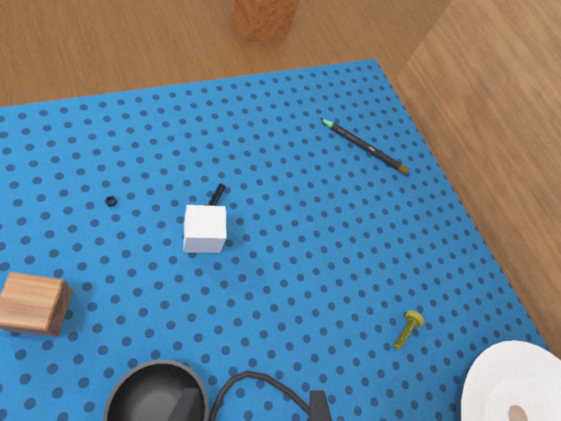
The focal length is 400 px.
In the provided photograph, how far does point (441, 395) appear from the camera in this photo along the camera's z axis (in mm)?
400

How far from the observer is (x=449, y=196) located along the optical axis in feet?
1.688

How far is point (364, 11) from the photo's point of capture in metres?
1.906

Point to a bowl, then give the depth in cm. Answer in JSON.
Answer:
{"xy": [152, 392], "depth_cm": 33.0}

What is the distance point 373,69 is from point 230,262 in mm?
367

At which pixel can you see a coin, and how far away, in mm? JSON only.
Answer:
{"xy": [516, 413], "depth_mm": 407}

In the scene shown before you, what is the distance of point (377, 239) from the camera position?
1.500 ft

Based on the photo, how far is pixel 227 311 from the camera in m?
0.378

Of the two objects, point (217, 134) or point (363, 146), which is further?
point (363, 146)

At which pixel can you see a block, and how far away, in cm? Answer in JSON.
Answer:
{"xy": [204, 229], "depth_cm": 36.2}

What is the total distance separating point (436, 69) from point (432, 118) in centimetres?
7.5

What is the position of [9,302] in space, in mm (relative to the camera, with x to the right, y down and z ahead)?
(-205, 69, 298)

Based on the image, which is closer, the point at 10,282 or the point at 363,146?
the point at 10,282

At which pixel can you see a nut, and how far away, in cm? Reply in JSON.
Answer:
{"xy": [109, 198], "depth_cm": 39.0}

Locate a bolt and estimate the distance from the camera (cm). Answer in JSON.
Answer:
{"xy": [216, 196], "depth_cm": 41.4}

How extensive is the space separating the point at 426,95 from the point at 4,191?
0.587 meters

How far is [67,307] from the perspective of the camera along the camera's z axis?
0.343m

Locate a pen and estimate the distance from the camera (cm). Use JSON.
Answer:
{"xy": [366, 146], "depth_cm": 50.1}

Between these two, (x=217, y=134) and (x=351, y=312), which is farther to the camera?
(x=217, y=134)

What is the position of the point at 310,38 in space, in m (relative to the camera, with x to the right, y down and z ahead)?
(0.132, -0.752, 1.725)

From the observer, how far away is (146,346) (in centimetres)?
34.7

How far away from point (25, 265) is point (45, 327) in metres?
0.080

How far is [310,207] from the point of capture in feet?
1.481
